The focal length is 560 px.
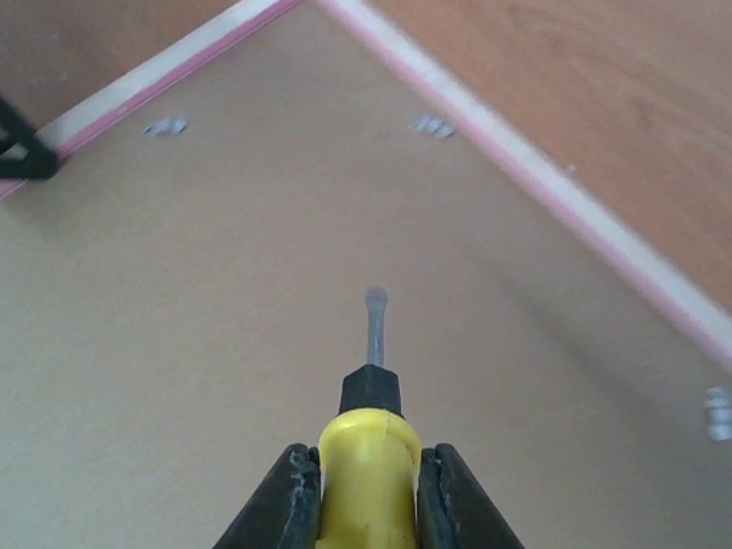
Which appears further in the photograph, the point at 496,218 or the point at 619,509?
the point at 496,218

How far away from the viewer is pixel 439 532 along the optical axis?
64mm

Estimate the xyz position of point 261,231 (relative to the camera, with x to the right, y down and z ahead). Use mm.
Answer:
(-54, -22, 287)

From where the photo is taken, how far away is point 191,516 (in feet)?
0.787

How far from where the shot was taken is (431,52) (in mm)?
336

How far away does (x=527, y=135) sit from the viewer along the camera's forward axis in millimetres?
316

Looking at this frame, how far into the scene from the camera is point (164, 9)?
0.346 m

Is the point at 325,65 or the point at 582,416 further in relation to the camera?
the point at 325,65

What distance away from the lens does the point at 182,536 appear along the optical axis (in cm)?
23.7

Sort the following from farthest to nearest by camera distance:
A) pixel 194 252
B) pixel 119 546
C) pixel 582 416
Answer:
pixel 194 252, pixel 582 416, pixel 119 546

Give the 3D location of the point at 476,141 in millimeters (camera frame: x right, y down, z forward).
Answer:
(61, -74, 312)

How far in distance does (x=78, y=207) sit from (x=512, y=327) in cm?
23.0

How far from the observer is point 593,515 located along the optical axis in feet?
0.807

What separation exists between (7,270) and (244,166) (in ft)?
0.424

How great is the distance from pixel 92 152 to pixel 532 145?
24.1cm

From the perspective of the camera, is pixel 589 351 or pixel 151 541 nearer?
pixel 151 541

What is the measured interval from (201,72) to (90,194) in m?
0.094

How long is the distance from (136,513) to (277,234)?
0.143 meters

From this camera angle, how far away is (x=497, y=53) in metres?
0.336

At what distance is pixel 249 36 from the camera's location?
33.1cm

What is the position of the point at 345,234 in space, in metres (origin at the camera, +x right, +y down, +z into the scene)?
(-0.010, -0.021, 0.288)

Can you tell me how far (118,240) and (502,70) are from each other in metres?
0.236

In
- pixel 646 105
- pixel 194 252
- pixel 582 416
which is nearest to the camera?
pixel 582 416
